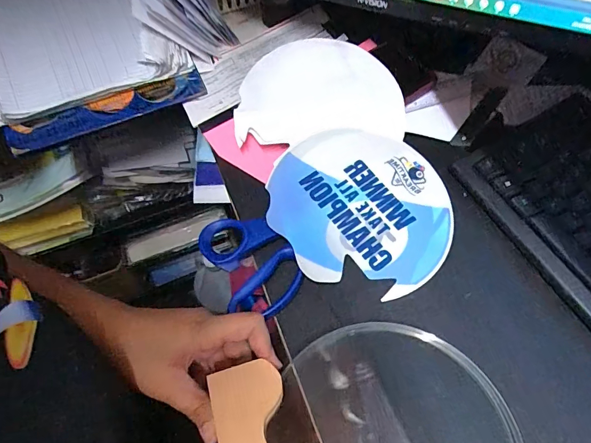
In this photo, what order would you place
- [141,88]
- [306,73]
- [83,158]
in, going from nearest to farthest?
[306,73], [141,88], [83,158]

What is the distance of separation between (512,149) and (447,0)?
155 mm

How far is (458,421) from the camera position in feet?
0.975

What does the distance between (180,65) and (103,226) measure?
0.425 metres

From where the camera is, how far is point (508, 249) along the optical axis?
353 mm

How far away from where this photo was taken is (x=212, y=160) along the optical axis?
582mm

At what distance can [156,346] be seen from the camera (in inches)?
11.09

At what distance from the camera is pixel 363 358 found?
317 millimetres

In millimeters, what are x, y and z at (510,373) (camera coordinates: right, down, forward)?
(171, 121, 316)

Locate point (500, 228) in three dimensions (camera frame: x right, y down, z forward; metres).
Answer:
(0.187, 0.006, 0.361)

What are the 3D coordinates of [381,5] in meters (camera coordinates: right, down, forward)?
(0.087, -0.218, 0.399)

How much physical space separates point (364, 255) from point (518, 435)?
175 mm

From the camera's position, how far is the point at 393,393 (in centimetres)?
30.9

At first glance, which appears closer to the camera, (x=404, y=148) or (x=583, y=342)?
(x=583, y=342)

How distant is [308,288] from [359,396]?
9.6 centimetres

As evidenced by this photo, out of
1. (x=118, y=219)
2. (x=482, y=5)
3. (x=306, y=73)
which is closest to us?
(x=482, y=5)

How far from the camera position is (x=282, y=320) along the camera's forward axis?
1.100ft

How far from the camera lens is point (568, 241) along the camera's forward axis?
1.128 feet

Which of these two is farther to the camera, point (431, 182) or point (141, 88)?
point (141, 88)

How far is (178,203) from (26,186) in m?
0.240

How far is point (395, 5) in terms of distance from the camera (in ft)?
1.296

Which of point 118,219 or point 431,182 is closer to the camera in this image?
point 431,182

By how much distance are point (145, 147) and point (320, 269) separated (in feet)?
1.440
